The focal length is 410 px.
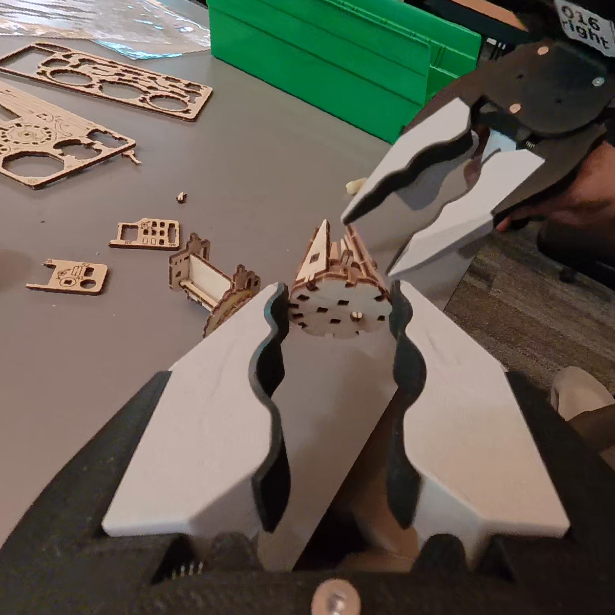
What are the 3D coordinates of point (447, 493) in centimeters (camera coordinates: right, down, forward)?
(2.3, 3.0, 6.4)

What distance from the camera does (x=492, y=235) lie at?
1.970 m

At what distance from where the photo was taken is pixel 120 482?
2.78 inches

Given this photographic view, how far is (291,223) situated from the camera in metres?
0.314

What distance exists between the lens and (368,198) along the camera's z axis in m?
0.258

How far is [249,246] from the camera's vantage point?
0.928ft

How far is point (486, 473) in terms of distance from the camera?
0.220 ft

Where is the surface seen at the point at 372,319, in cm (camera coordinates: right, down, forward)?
(2.2, 0.4, 13.3)

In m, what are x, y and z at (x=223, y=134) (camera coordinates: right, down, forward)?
(-0.074, -0.156, 0.392)

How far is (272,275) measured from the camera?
0.872 ft

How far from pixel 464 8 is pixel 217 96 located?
143.1 cm

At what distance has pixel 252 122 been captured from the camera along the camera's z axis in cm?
42.7

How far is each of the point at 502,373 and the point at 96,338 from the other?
0.185 meters

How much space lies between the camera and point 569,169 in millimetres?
207

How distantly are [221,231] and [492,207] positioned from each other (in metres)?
0.172
